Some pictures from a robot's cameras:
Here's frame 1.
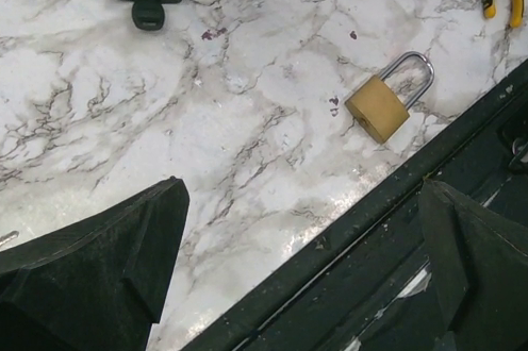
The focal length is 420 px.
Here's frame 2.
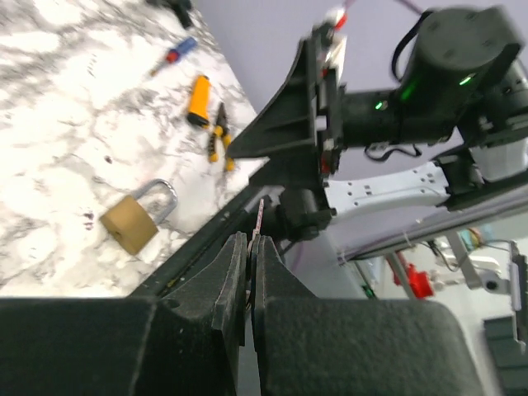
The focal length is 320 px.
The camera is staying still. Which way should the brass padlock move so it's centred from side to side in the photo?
right
